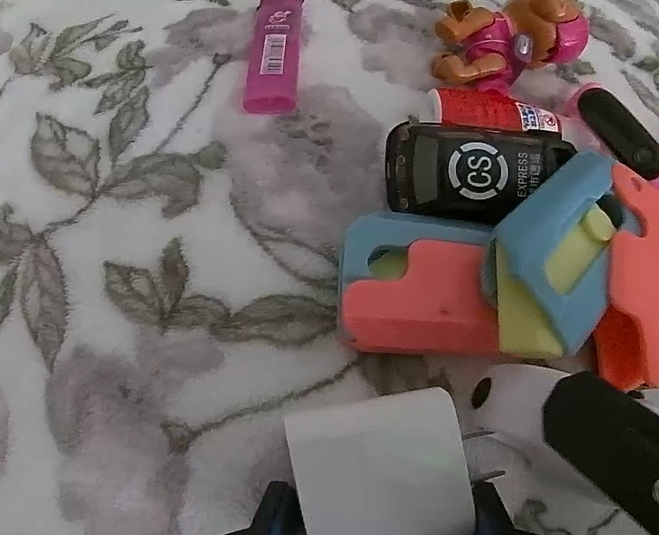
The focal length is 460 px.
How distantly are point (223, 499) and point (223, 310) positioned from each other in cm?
5.6

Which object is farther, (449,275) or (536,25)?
(536,25)

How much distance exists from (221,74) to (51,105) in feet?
0.255

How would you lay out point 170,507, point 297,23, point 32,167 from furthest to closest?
point 297,23 → point 32,167 → point 170,507

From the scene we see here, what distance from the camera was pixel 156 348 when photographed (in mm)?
131

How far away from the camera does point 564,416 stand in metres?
0.082

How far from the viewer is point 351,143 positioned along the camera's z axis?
16.6cm

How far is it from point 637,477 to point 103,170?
183 mm

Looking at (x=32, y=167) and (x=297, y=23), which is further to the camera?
(x=297, y=23)

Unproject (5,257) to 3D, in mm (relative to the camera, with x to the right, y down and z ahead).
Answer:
(-120, -12, 139)

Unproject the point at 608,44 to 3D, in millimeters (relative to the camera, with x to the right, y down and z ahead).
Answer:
(162, -151, 222)

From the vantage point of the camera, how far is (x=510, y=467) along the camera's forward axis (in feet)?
0.407

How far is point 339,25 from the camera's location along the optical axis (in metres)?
0.195

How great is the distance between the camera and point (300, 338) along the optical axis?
0.444 feet

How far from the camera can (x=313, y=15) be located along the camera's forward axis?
19.8cm

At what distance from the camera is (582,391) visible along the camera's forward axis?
8.2 cm

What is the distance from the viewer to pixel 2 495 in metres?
0.107

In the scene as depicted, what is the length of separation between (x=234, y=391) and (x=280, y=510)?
42 millimetres

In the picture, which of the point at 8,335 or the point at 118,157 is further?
the point at 118,157

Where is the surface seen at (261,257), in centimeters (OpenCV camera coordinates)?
(-2.1, -0.3, 14.5)

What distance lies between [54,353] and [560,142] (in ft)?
0.599

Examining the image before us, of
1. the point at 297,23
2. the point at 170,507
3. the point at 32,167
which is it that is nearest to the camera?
the point at 170,507

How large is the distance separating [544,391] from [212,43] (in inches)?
7.46
